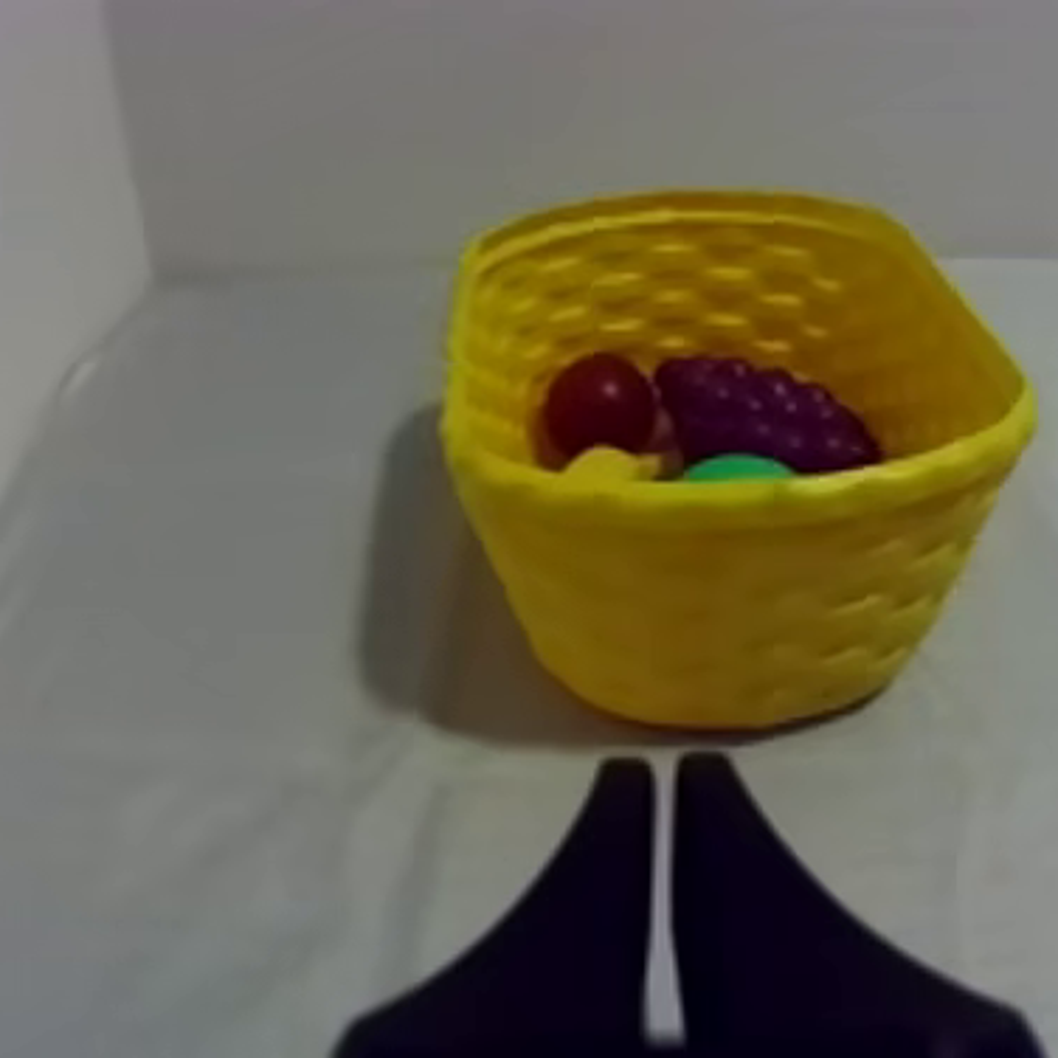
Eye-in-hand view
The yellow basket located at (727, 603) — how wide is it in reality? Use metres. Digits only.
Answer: 0.169
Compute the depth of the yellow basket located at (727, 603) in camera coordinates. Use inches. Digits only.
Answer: 12.5
